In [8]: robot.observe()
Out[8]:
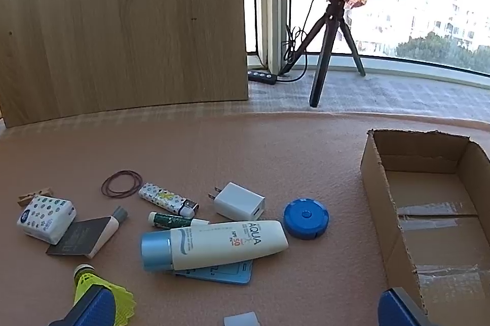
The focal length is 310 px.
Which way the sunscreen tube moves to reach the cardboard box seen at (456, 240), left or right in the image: right.
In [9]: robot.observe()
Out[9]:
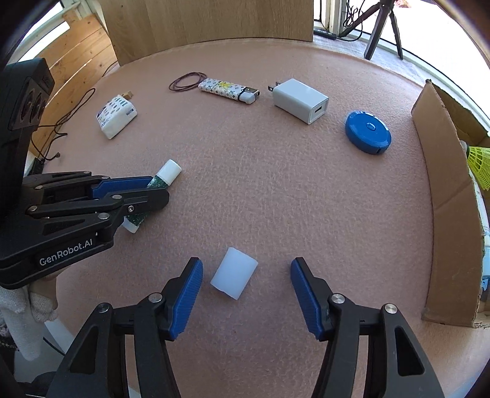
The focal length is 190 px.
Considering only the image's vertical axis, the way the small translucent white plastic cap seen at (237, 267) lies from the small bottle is down.
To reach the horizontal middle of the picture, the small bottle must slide right.
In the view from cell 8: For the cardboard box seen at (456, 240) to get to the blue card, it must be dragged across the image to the left.
